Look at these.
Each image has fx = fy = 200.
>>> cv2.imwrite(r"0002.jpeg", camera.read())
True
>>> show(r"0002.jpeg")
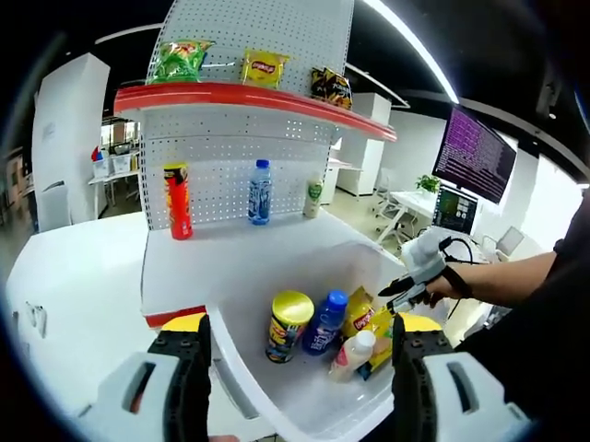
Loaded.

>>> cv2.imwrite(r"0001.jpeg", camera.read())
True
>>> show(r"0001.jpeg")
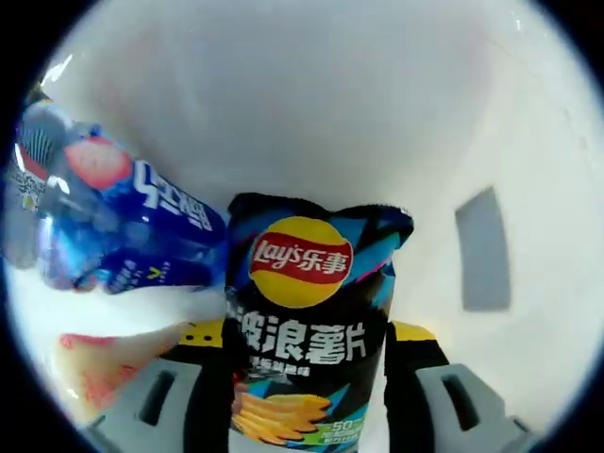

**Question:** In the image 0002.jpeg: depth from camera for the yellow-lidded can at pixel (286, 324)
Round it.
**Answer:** 28 cm

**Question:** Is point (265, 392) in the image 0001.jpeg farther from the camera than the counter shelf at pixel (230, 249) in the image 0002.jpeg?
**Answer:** No

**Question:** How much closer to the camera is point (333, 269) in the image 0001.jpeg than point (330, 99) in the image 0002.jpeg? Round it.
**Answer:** 45 cm

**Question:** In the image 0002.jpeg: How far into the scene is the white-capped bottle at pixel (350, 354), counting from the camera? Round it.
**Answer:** 29 cm

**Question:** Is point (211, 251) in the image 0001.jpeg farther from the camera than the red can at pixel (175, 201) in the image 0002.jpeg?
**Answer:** No

